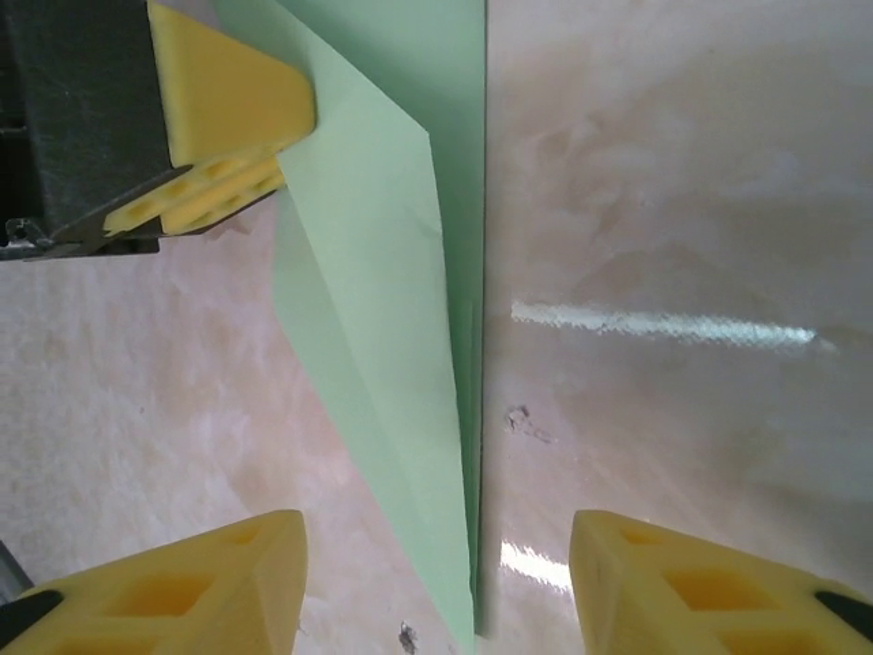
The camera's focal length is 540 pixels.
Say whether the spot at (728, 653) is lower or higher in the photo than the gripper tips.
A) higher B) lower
B
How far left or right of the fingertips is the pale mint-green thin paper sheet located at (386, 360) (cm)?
1.5 centimeters to the left.
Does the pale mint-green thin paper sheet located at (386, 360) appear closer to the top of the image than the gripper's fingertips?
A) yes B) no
A
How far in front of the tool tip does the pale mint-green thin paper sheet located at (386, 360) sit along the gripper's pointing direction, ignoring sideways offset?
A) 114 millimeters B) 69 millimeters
B
